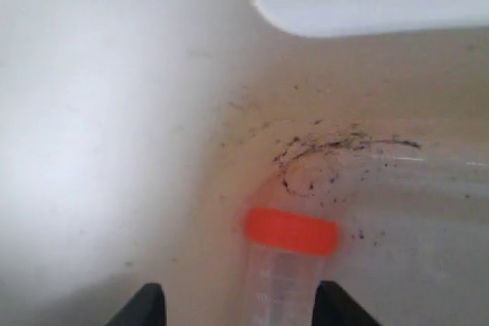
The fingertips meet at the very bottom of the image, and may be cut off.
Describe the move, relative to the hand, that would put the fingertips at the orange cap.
18 mm right / 2 mm up / 46 mm forward
